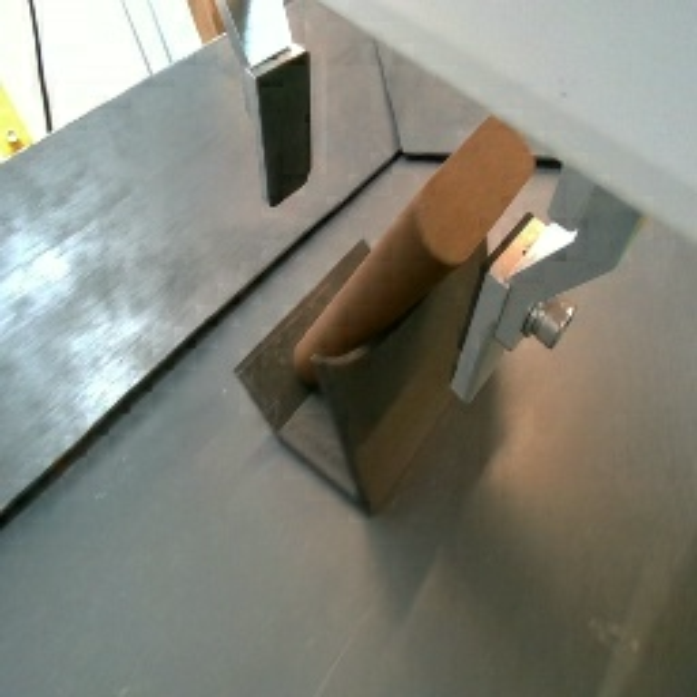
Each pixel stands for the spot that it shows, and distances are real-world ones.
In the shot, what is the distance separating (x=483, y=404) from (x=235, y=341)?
0.687 feet

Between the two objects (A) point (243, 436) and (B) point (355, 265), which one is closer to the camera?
(A) point (243, 436)

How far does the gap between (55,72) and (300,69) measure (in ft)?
1.514

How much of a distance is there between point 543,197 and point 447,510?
234mm

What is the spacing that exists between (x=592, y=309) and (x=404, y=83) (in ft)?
1.084

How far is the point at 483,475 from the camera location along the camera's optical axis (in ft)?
0.673

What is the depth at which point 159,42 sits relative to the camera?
0.493 m

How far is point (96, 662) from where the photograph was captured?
209 millimetres

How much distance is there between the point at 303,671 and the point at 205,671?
0.048 metres

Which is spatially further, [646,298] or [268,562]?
[646,298]

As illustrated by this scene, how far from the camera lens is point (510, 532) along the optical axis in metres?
0.184

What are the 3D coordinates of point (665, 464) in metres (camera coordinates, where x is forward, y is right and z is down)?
(0.180, 0.139, 0.036)

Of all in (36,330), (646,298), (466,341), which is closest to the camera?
(466,341)

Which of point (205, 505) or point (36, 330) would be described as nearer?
point (205, 505)

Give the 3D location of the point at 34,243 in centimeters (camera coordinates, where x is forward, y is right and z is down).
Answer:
(35.5, -25.8, -6.8)

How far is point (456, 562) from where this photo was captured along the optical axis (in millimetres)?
183

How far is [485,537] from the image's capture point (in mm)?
186

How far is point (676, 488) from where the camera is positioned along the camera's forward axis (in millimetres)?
172

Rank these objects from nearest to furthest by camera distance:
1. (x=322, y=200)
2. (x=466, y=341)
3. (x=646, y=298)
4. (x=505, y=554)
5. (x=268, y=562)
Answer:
1. (x=466, y=341)
2. (x=505, y=554)
3. (x=268, y=562)
4. (x=646, y=298)
5. (x=322, y=200)

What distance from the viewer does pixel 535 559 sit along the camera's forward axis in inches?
6.83

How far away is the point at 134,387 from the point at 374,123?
1.113ft

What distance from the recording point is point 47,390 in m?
0.327

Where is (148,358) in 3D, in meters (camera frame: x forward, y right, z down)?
(0.354, -0.160, 0.004)
